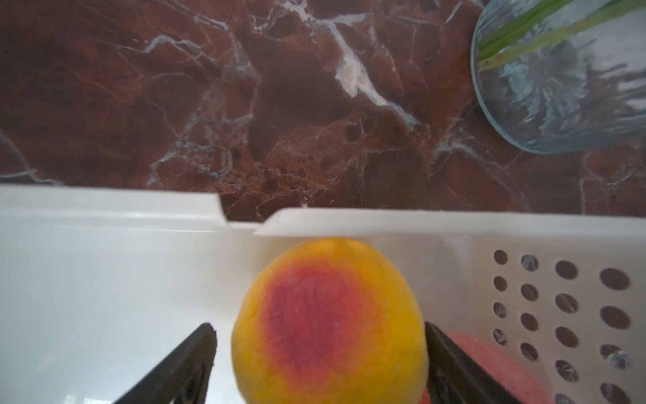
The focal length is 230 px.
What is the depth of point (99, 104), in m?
0.116
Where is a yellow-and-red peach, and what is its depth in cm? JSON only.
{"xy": [328, 322], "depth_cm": 7.1}
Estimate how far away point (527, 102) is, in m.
0.156
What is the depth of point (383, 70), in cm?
15.2
